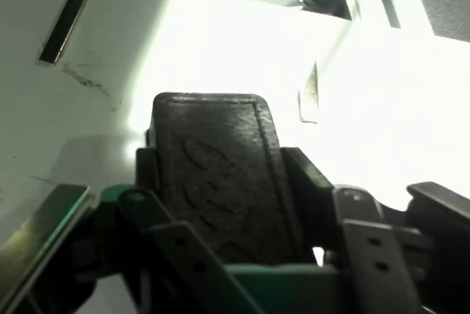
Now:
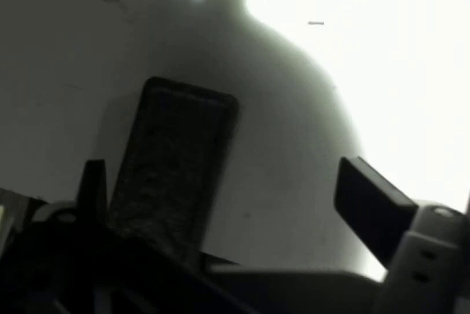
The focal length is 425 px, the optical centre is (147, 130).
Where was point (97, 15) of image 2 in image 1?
[75, 101]
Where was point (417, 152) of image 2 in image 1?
hidden
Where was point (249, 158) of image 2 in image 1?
hidden
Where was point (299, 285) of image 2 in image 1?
on the gripper
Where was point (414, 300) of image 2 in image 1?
on the gripper
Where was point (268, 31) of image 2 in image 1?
hidden
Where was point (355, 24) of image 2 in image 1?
[347, 125]
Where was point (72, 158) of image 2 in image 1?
hidden
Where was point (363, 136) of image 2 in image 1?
hidden
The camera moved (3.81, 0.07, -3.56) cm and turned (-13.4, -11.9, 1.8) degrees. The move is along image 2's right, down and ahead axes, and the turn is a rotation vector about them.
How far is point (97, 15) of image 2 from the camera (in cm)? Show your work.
In image 1: (75, 101)
Lens distortion: small
With the camera's turn undone = (75, 101) rotated by (13.4, 11.9, -1.8) degrees = (161, -1)
Disparity in x = 161 - 97 = 64 px
Pixels from centre = 161 - 147 = 14 px
Depth = (focal length * move right - pixels from centre * move ahead) / disparity = (425 * 3.81 - 14 * (-3.56)) / 64 = (1619.25 - (-49.84)) / 64 = 1669.09 / 64 = 26.1 cm
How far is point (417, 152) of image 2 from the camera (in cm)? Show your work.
In image 1: hidden, so can't triangulate
Depth by eye ≈ 21.7 cm
